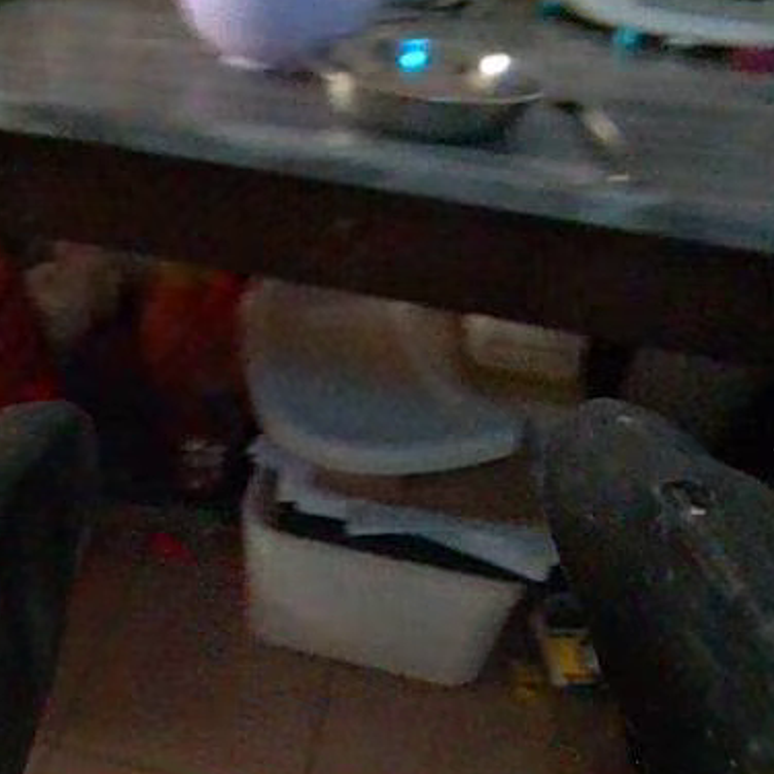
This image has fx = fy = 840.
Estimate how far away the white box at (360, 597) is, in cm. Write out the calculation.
Physical size ≈ 29.8 cm
Endpoints: (245, 547), (486, 653)
Size in the image = √((486 - 245)² + (653 - 547)²) = 263 px
Depth = focal length · physical size / size in the image = 840 · 29.8 / 263 = 95.2 cm
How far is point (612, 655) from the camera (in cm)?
8.2
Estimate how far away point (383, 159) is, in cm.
43.6
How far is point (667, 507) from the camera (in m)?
0.074
